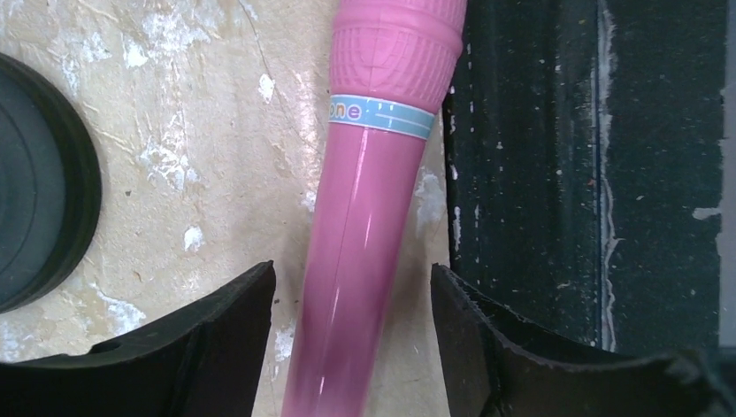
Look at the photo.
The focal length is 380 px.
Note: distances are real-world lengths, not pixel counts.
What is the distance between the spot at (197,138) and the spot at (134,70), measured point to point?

About 3.7 cm, straight-line.

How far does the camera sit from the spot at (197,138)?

About 15.6 cm from the camera.

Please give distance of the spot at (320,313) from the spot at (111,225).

Approximately 9.9 cm.

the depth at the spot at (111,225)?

I'd say 15.9 cm.

